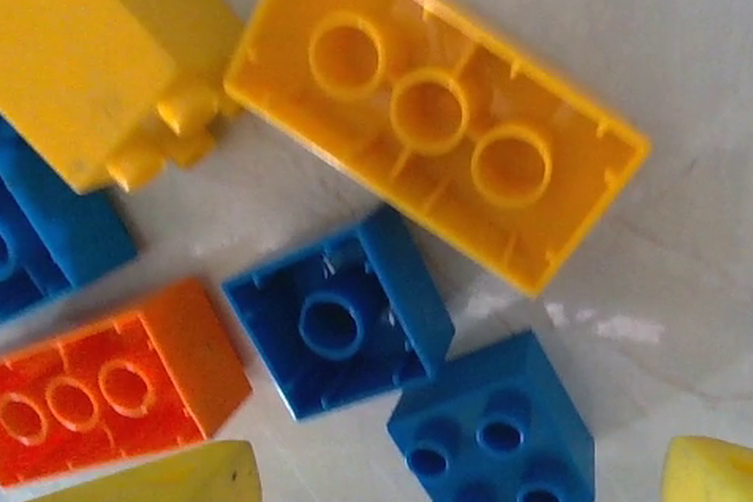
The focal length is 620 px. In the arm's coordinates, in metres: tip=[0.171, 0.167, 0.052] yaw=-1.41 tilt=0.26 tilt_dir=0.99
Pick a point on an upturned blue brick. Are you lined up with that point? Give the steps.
Upturned blue brick: at (337, 314)
Going straight down, the gripper lands at: (485, 376)
Error right in the image: about -0.031 m
Error up in the image: about 0.009 m
Image right, in the arm's axes = (cos(yaw), sin(yaw)) = (cos(-1.41), sin(-1.41)) = (0.160, -0.987)
Image up, in the arm's axes = (-sin(yaw), cos(yaw)) = (0.987, 0.160)
Move = error right * image right + error up * image up = -0.031 * (0.160, -0.987) + 0.009 * (0.987, 0.160) = (0.004, 0.032) m
New position = tip + move = (0.171, 0.167) + (0.004, 0.032) = (0.175, 0.199) m
Distance to move = sqrt(0.004^2 + 0.032^2) = 0.032 m
Lined up (within 0.02 m)? 0.032 >= 0.02, so no
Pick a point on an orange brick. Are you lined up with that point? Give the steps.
Orange brick: at (92, 385)
Going straight down, the gripper lands at: (485, 376)
Error right in the image: about -0.085 m
Error up in the image: about -0.008 m
Image right, in the arm's axes = (cos(yaw), sin(yaw)) = (cos(-1.41), sin(-1.41)) = (0.160, -0.987)
Image up, in the arm's axes = (-sin(yaw), cos(yaw)) = (0.987, 0.160)
Move = error right * image right + error up * image up = -0.085 * (0.160, -0.987) + (-0.008) * (0.987, 0.160) = (-0.021, 0.083) m
New position = tip + move = (0.171, 0.167) + (-0.021, 0.083) = (0.150, 0.250) m
Distance to move = sqrt((-0.021)^2 + 0.083^2) = 0.086 m
Lined up (within 0.02 m)? 0.086 >= 0.02, so no
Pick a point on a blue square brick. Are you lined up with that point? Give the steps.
Blue square brick: at (492, 456)
Going straight down, the gripper lands at: (485, 376)
Error right in the image: about 0.003 m
Error up in the image: about -0.016 m
Image right, in the arm's axes = (cos(yaw), sin(yaw)) = (cos(-1.41), sin(-1.41)) = (0.160, -0.987)
Image up, in the arm's axes = (-sin(yaw), cos(yaw)) = (0.987, 0.160)
Move = error right * image right + error up * image up = 0.003 * (0.160, -0.987) + (-0.016) * (0.987, 0.160) = (-0.015, -0.006) m
New position = tip + move = (0.171, 0.167) + (-0.015, -0.006) = (0.156, 0.161) m
Distance to move = sqrt((-0.015)^2 + (-0.006)^2) = 0.016 m
Lined up (within 0.02 m)? 0.016 < 0.02, so yes
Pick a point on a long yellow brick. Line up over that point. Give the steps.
Long yellow brick: at (432, 116)
Going straight down, the gripper lands at: (485, 376)
Error right in the image: about -0.009 m
Error up in the image: about 0.049 m
Image right, in the arm's axes = (cos(yaw), sin(yaw)) = (cos(-1.41), sin(-1.41)) = (0.160, -0.987)
Image up, in the arm's axes = (-sin(yaw), cos(yaw)) = (0.987, 0.160)
Move = error right * image right + error up * image up = -0.009 * (0.160, -0.987) + 0.049 * (0.987, 0.160) = (0.047, 0.017) m
New position = tip + move = (0.171, 0.167) + (0.047, 0.017) = (0.218, 0.184) m
Distance to move = sqrt(0.047^2 + 0.017^2) = 0.050 m
Lined up to begin with (within 0.02 m)? 0.050 >= 0.02, so no
